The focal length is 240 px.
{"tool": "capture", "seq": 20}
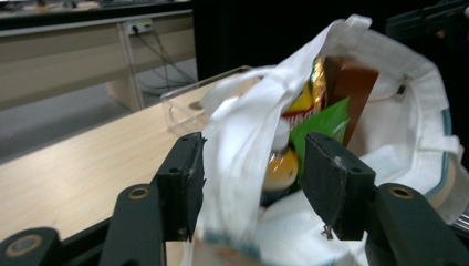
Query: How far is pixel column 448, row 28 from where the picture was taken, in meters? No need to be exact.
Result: about 0.28 metres
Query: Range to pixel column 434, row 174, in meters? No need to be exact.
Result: about 0.24 metres
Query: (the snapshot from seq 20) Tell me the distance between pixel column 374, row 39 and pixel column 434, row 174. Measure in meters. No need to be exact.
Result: about 0.18 metres
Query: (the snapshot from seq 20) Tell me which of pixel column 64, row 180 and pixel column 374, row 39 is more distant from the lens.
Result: pixel column 64, row 180
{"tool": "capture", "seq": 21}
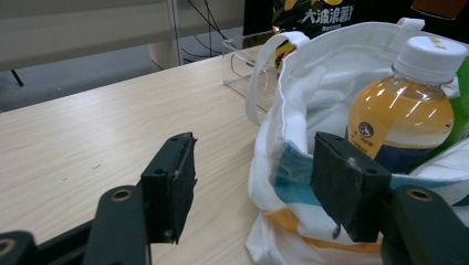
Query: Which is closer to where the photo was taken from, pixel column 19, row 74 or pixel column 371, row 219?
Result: pixel column 371, row 219
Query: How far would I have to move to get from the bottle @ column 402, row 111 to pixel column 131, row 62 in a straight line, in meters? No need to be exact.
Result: about 2.27 metres
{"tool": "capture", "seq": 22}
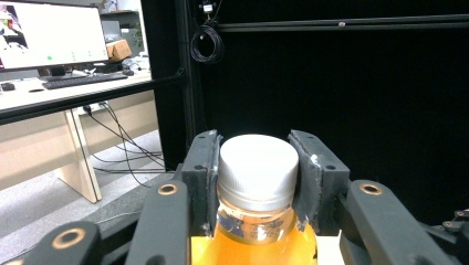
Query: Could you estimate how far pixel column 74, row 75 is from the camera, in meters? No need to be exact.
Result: about 1.57 metres
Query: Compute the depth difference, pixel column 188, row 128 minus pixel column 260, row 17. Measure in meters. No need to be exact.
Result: about 0.36 metres
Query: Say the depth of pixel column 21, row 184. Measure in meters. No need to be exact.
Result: about 1.73 metres
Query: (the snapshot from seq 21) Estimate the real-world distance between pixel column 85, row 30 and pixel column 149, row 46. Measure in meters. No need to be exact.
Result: about 0.79 metres
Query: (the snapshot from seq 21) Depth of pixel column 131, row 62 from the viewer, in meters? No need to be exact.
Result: about 2.09 metres
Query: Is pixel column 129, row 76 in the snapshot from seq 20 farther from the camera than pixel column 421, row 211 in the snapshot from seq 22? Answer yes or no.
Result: yes
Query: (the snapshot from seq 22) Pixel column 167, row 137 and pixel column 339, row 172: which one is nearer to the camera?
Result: pixel column 339, row 172
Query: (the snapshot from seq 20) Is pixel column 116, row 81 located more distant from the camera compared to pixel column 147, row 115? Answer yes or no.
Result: yes
